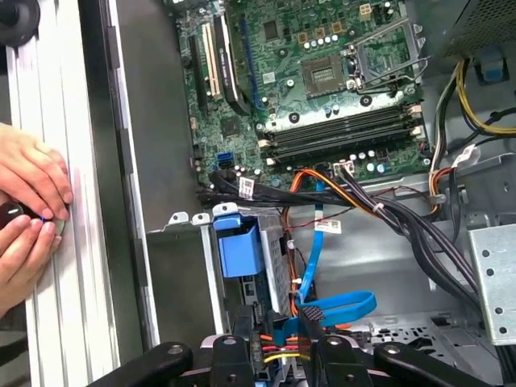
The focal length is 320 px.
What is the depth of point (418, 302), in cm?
32.2
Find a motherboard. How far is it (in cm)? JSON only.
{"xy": [298, 84], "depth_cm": 34.8}
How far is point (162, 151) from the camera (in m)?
0.302
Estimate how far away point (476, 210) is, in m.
0.234
